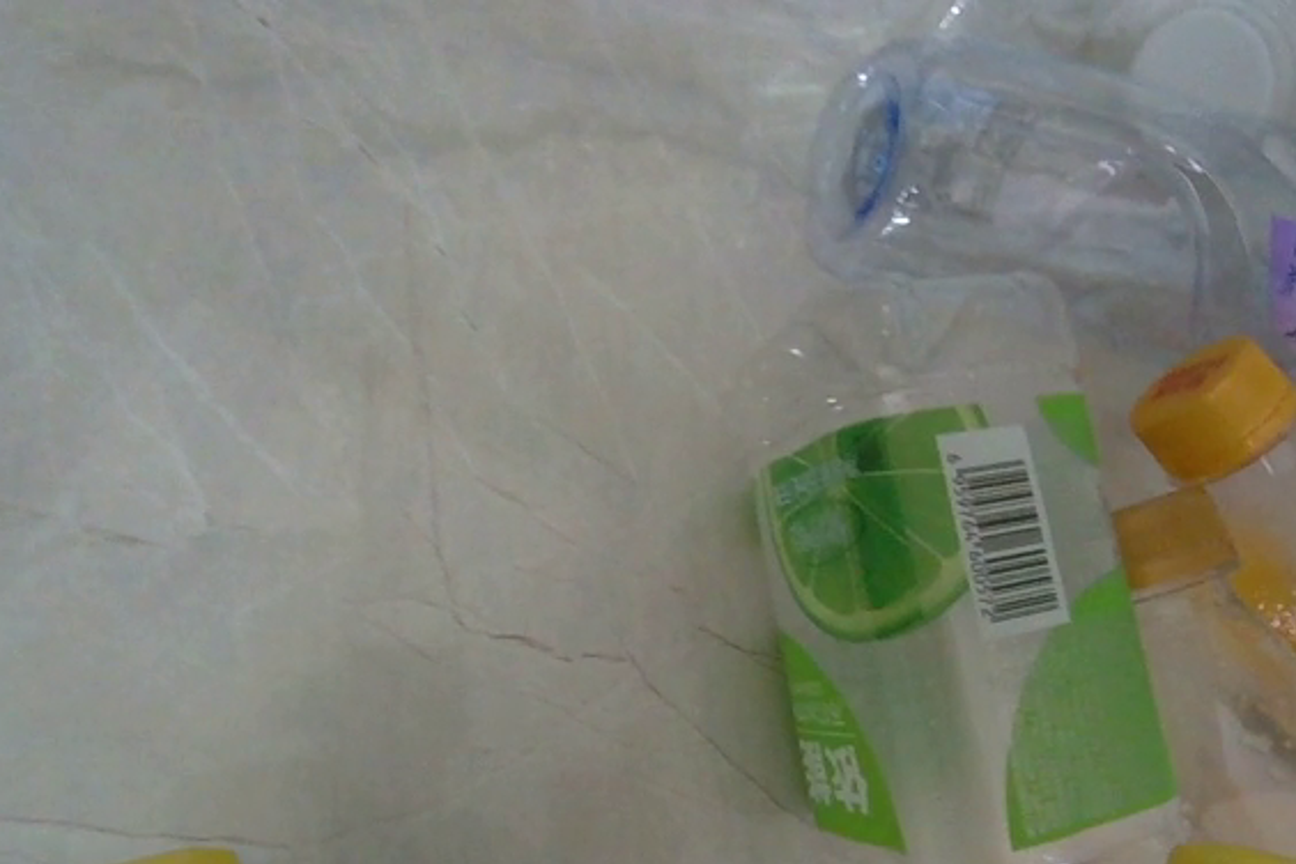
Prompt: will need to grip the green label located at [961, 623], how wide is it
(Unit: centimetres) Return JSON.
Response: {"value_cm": 6.2}

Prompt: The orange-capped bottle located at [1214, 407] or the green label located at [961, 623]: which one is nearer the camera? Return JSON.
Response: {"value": "green label"}

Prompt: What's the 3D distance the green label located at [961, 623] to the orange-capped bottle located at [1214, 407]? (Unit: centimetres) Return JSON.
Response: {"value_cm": 9.2}

